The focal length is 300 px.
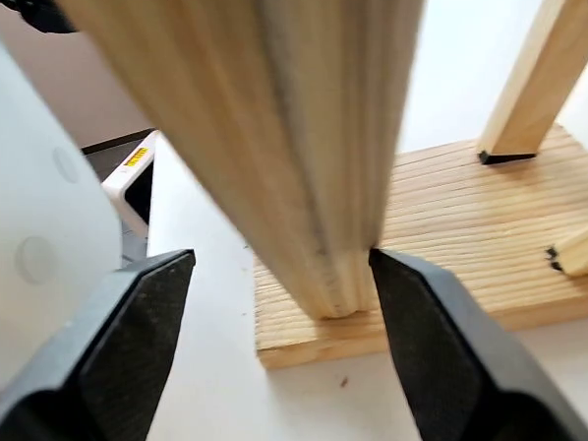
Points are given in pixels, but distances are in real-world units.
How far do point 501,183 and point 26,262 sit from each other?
263 millimetres

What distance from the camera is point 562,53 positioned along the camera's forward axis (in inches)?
6.58

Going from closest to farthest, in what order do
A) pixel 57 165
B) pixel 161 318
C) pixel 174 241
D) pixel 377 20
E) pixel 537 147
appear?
pixel 377 20
pixel 161 318
pixel 57 165
pixel 537 147
pixel 174 241

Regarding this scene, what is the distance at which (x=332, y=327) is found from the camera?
162 mm

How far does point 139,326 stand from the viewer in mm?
64

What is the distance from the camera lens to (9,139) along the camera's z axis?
5.22 inches

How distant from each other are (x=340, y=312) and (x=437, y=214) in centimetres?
9.3

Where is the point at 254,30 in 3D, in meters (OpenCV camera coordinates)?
(-0.006, -0.027, 0.045)

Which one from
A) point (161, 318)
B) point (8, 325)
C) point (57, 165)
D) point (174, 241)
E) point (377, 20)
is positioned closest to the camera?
point (377, 20)

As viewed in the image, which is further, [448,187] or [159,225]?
[159,225]

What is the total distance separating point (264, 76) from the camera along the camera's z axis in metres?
0.051

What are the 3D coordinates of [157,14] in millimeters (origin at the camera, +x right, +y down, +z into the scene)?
(-18, -28, 42)

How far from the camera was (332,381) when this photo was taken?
0.168 meters

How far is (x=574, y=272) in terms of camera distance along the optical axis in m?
0.150

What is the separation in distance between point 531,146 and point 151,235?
300 millimetres

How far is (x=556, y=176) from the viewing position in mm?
197

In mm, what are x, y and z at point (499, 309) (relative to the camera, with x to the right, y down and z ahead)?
(106, 46, 151)

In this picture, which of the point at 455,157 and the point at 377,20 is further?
the point at 455,157

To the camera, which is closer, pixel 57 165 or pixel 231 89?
pixel 231 89

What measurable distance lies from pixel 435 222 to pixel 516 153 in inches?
3.14

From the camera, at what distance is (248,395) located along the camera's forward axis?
0.171 m

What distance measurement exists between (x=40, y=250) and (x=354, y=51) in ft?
0.496

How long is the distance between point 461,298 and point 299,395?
13.8cm
